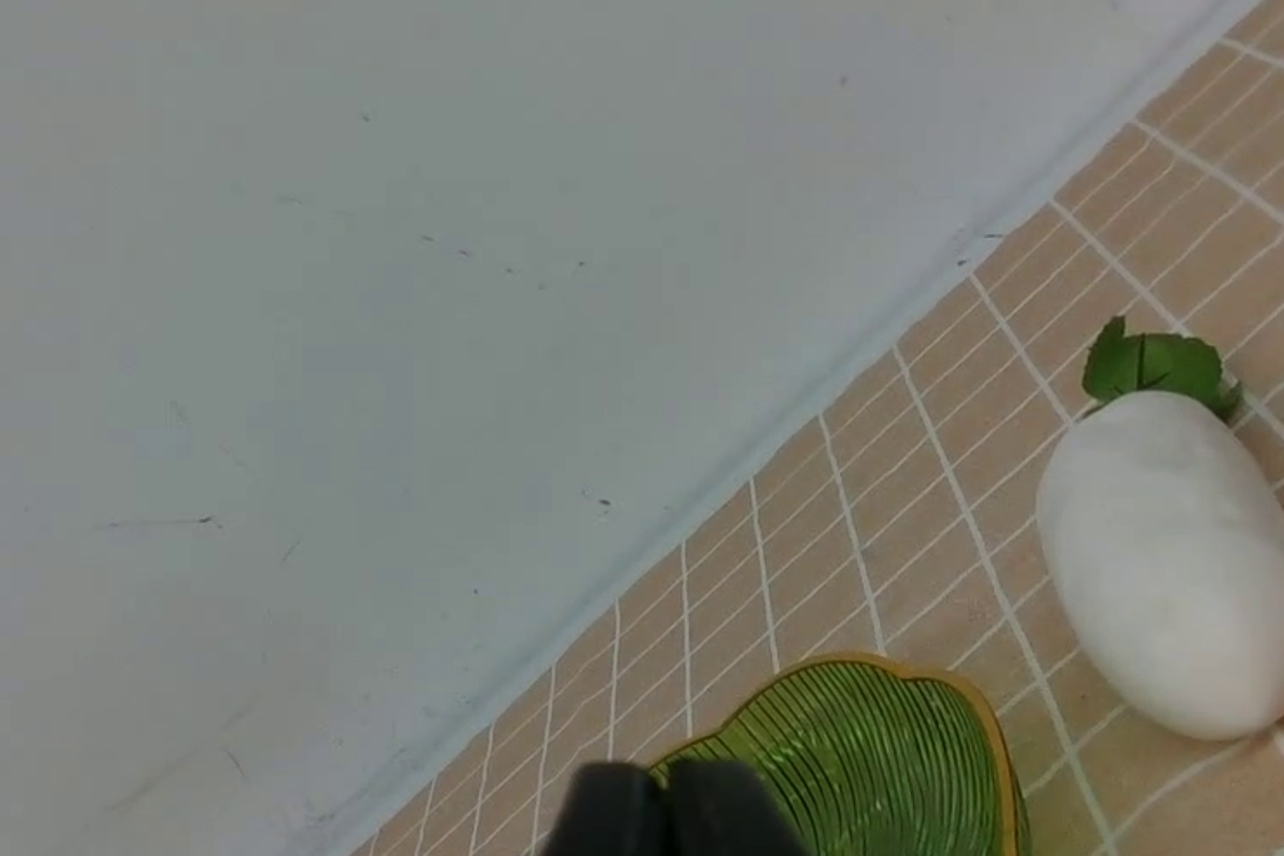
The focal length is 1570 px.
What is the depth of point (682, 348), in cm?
76.6
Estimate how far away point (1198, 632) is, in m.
0.354
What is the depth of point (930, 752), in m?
0.436
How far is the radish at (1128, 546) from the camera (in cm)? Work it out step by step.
Real span ~ 5.5 cm
Opposite edges: (1050, 577), (1270, 492)
Span in the image = sqrt((1270 - 1050)**2 + (577 - 492)**2) = 236 px
Distance = focal length * real span / span in the image = 1570 * 5.5 / 236 = 36.6 cm
